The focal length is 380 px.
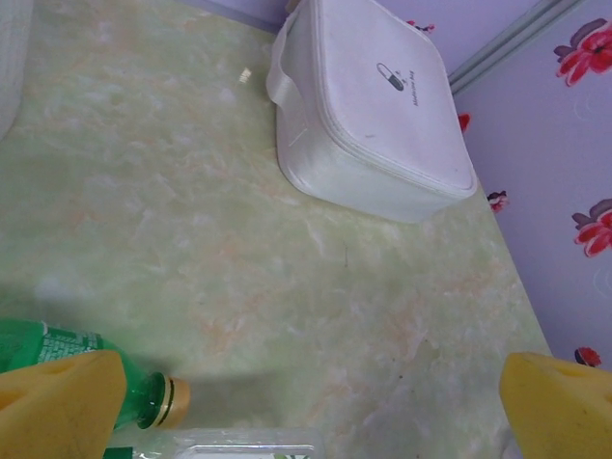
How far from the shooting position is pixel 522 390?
3.19 inches

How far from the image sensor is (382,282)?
421mm

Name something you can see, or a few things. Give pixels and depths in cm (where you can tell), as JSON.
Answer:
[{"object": "clear bottle", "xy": [230, 446]}, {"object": "green bottle", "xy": [37, 349], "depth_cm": 18.1}]

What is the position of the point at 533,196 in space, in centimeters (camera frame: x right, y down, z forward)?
(39.4, -5.8, 65.2)

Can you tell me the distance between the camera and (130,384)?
0.700 ft

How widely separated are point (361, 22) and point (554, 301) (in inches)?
21.23

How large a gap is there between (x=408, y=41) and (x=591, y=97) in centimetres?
33.1

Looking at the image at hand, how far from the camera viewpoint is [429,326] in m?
0.44

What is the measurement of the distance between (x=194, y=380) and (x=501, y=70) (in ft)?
2.37

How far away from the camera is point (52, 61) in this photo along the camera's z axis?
0.30m

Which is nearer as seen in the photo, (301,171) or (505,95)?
(301,171)

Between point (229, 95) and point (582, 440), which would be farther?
point (229, 95)

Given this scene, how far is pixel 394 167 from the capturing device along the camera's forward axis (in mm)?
363

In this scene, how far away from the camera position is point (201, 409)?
267 mm

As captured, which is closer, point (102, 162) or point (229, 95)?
point (102, 162)

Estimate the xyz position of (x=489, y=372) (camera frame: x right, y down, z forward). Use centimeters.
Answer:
(22.9, 17.8, 46.8)

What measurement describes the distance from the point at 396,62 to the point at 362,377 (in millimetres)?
349

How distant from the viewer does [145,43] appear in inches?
14.20
